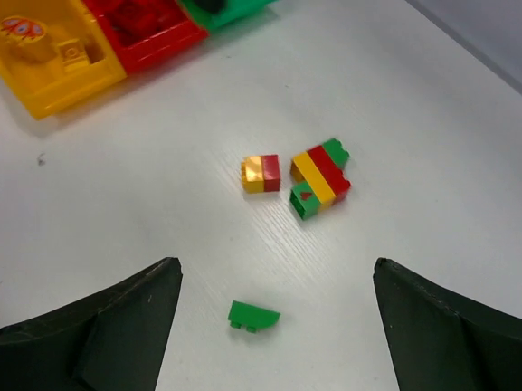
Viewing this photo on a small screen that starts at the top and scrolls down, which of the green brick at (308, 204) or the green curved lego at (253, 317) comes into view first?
The green brick

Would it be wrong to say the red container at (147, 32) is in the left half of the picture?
No

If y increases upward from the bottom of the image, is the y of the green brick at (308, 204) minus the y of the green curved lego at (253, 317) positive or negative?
Positive

